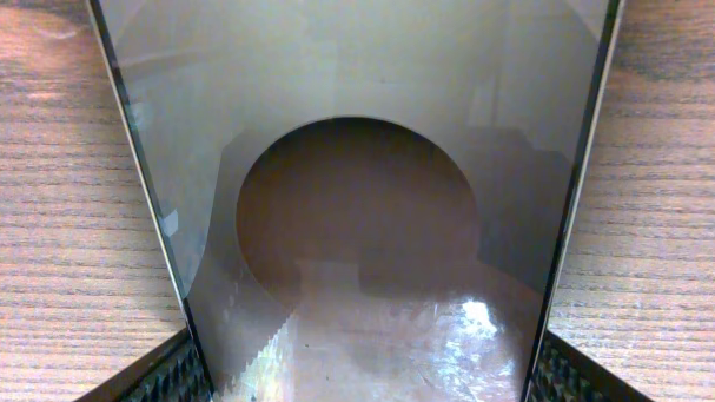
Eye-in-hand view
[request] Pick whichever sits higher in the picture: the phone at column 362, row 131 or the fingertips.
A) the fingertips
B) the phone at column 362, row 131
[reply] B
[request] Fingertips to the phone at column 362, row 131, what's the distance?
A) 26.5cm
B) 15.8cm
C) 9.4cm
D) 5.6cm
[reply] D
